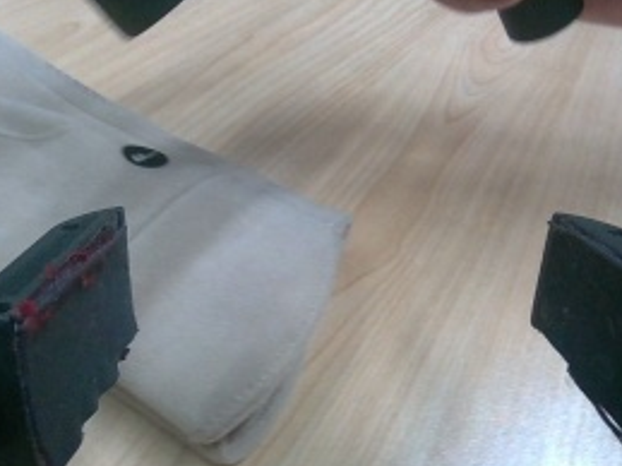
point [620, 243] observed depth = 3.4 inches.
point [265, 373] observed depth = 5.4 inches.
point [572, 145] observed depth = 9.9 inches.
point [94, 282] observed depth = 3.2 inches.
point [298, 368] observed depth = 6.0 inches.
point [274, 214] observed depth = 6.8 inches.
